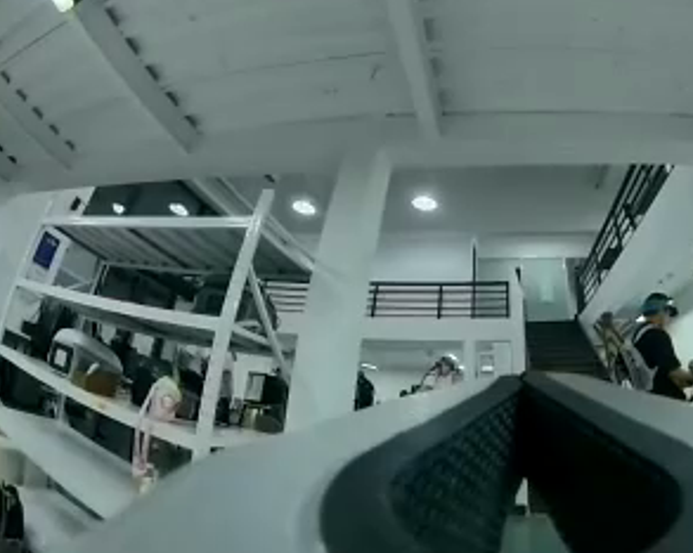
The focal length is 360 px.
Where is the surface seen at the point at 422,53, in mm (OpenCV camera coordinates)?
(305, -1119, 1581)

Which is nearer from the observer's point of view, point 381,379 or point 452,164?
point 452,164

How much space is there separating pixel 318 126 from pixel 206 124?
98.5 cm

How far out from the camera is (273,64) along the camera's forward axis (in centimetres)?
211.5

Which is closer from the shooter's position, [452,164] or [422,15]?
[422,15]

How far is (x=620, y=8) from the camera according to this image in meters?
1.043

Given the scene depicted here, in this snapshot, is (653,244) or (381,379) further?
(381,379)

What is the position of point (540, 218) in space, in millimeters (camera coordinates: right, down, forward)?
(4154, -1201, 6978)

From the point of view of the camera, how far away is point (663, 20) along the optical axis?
3.205ft

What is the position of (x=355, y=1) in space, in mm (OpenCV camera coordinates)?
(-65, -1359, 1551)

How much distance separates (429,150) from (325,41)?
90.0 cm

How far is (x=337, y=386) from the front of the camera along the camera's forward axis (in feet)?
6.017

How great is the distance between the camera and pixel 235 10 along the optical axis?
1795 mm

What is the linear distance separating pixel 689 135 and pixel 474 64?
4.870 feet

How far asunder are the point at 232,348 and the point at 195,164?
157.9cm

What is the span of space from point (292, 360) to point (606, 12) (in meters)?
2.330

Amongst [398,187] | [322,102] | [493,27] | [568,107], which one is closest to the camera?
[493,27]

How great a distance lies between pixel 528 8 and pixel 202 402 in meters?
2.201

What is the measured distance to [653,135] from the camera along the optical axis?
1.494 m

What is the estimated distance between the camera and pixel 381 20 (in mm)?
1615

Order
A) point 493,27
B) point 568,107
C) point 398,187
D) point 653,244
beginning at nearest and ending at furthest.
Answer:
point 493,27 → point 568,107 → point 653,244 → point 398,187

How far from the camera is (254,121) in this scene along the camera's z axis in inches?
105.58

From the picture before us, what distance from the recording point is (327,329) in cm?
186.2
